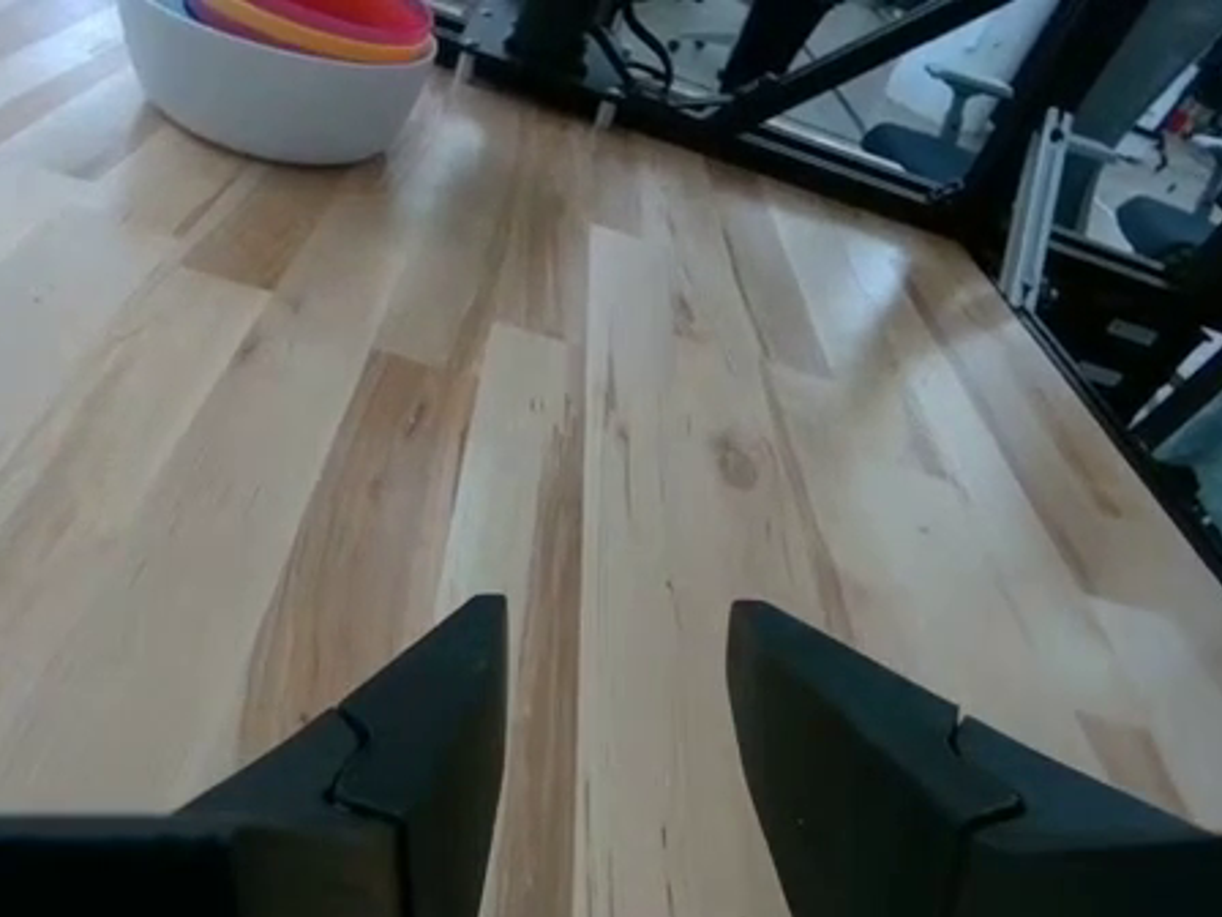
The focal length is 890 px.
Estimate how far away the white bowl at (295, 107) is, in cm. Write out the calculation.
True span ≈ 12.8 cm
Edge pixels: (133, 59), (401, 121)
Apparent span = √((401 - 133)² + (121 - 59)²) = 275 px
Distance from the camera = focal length × true span / apparent span = 890 × 12.8 / 275 = 41.4 cm
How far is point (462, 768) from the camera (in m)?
0.07
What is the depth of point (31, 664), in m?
0.21
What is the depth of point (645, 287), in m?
0.46
